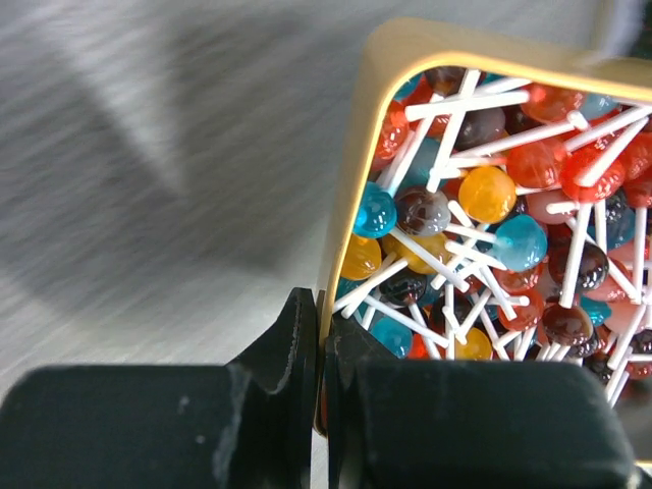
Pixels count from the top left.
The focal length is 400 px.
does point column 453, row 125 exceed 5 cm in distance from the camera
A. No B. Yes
B
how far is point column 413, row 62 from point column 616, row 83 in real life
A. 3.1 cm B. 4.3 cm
B
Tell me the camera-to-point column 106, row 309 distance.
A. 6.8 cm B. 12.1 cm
B
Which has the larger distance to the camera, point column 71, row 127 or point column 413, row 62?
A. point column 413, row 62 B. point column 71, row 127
B
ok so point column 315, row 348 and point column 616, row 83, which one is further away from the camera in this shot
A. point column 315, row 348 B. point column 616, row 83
A
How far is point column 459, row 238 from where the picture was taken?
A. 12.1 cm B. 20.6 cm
A
